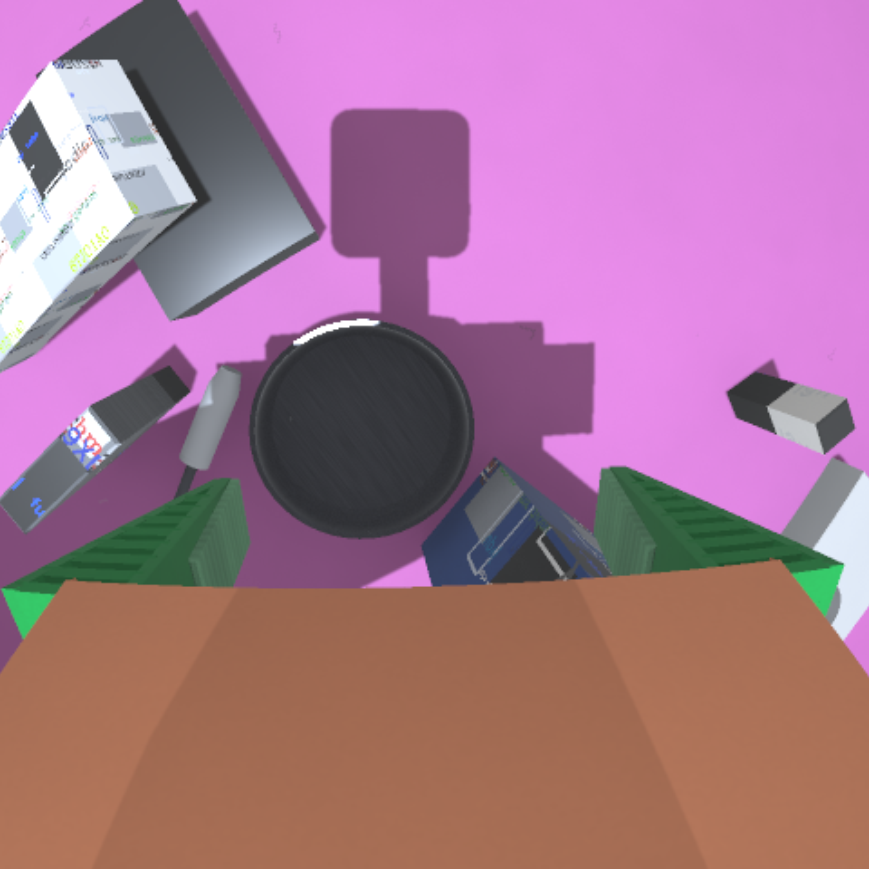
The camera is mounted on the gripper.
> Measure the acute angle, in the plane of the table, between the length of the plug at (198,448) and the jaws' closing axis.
About 62°
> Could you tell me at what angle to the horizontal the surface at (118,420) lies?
About 90°
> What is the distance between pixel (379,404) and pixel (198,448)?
About 6.2 cm
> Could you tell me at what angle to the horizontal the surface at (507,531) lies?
About 90°
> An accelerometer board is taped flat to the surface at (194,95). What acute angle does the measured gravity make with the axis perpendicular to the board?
About 0°
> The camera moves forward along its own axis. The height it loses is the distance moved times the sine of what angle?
About 74°
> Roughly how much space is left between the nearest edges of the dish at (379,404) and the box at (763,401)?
About 10.5 cm
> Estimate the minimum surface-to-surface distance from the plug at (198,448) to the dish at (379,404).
About 0.8 cm
